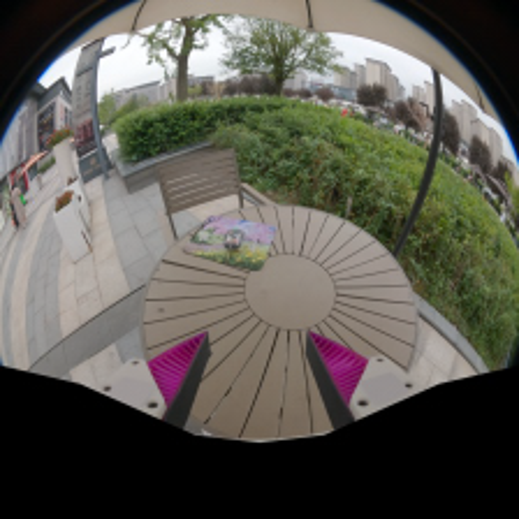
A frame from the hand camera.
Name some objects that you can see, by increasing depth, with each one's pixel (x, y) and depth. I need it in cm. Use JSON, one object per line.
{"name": "colorful floral placemat", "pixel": [232, 242], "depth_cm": 62.9}
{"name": "brown slatted chair", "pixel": [207, 174], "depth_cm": 112.1}
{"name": "green hedge", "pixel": [158, 128], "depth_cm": 246.6}

